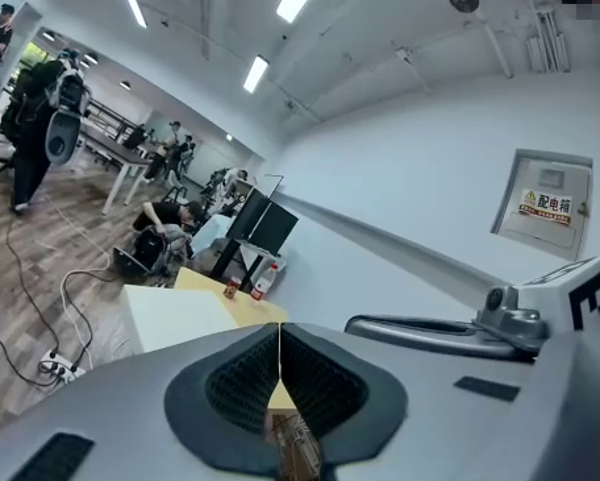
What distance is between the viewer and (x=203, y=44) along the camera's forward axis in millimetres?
2818

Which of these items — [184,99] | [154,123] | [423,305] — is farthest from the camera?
[154,123]

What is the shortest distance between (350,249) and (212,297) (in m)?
1.29

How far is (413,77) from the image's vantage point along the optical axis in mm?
1569

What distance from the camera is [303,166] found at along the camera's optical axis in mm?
3052

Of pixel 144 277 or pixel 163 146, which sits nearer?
pixel 144 277

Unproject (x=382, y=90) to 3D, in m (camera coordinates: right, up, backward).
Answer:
(1.050, 1.795, -1.985)

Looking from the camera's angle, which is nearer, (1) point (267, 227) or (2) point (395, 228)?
(2) point (395, 228)

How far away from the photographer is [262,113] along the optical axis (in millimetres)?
4288

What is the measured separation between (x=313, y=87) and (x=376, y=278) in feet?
10.54

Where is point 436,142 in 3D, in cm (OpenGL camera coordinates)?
(105.8, 71.6, -128.3)

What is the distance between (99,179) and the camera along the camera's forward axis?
225.2cm

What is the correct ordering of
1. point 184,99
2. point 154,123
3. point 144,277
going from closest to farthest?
point 144,277
point 184,99
point 154,123

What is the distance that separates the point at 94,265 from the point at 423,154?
274.5 cm

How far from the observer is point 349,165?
208.0 centimetres

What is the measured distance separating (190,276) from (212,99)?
480.0cm

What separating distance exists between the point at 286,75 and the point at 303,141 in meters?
1.28

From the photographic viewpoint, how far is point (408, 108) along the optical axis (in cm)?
168.2

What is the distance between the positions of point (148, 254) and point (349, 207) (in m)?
1.93

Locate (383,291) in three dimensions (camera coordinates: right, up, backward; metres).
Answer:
(0.569, -0.352, -1.313)

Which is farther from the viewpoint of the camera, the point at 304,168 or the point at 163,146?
the point at 163,146

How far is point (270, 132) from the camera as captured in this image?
4.51 m

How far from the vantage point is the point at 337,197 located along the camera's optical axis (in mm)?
1984
